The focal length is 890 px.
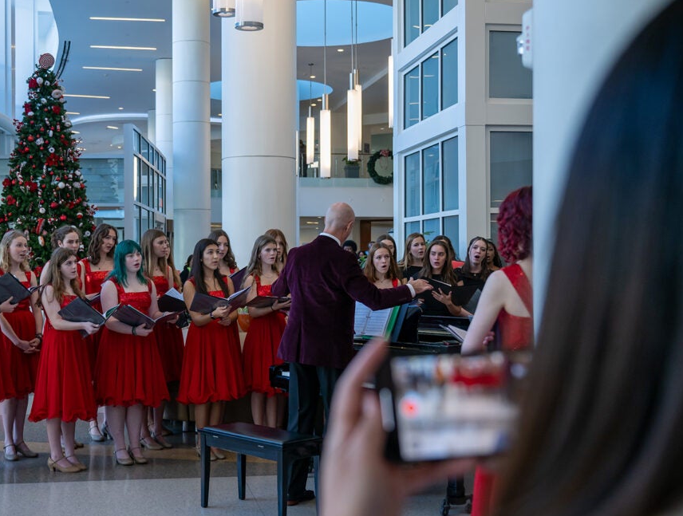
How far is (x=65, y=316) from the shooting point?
20.8 ft

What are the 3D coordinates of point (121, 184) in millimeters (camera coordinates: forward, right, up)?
(17783, -4395, 1467)

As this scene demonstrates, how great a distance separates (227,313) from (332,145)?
30.6 metres

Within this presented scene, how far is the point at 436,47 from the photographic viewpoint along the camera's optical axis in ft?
36.4

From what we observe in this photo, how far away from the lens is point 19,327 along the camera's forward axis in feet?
23.0

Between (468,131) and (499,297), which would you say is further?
(468,131)

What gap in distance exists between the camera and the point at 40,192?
12.5 m

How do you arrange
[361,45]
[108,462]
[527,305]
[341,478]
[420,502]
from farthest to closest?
[361,45] → [108,462] → [420,502] → [527,305] → [341,478]

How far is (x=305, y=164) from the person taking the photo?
2697cm

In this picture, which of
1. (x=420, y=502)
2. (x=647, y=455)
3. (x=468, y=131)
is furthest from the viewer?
(x=468, y=131)

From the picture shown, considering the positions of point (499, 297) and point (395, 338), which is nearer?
point (499, 297)

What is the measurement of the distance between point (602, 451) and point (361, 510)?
0.80 feet

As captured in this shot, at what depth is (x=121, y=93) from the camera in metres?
30.9

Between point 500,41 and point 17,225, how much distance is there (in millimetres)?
7019

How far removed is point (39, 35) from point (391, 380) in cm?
2823

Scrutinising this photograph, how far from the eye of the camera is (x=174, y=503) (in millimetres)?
5655

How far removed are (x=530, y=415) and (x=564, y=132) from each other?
2022 mm

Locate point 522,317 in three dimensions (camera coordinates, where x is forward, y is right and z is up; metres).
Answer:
(4.09, 0.83, -0.28)

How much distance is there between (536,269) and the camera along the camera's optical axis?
2078 mm

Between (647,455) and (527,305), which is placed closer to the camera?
(647,455)

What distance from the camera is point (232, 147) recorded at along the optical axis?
30.8 ft

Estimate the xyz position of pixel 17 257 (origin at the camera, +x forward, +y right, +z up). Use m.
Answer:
(6.99, -2.55, 0.01)

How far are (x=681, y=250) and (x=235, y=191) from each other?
8.97m
